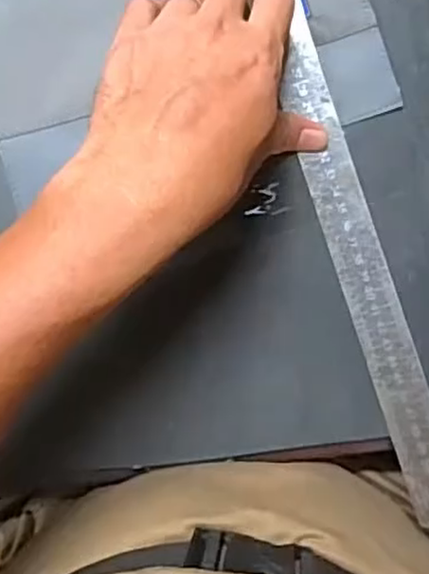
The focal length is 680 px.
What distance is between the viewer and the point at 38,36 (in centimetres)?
36.5

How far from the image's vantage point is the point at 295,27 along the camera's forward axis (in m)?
0.359

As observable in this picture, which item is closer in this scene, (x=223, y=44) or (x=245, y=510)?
(x=223, y=44)

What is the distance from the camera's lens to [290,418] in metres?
0.386

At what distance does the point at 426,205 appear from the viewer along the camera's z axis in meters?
0.367

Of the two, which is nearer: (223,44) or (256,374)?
(223,44)

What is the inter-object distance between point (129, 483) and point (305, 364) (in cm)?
11.2

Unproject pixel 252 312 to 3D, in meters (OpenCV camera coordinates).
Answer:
(0.022, 0.013, 0.384)

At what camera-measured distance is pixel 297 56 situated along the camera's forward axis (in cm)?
36.2

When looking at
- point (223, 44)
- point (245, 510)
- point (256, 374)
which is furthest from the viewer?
point (256, 374)

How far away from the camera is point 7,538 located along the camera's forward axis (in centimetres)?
46.3

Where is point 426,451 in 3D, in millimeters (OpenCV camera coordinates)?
(118, 89, 382)

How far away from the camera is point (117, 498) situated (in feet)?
1.271

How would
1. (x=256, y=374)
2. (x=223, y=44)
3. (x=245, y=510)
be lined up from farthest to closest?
(x=256, y=374) > (x=245, y=510) > (x=223, y=44)

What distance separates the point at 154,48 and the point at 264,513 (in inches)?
8.99

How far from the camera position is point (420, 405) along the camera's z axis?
0.379m

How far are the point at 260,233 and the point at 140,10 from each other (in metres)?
0.134

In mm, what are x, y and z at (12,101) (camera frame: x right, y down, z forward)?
(-108, -100, 368)

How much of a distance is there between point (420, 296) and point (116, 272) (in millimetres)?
182

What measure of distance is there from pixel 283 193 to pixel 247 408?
0.120 m

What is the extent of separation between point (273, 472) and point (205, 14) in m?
0.236

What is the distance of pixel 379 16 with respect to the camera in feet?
1.155
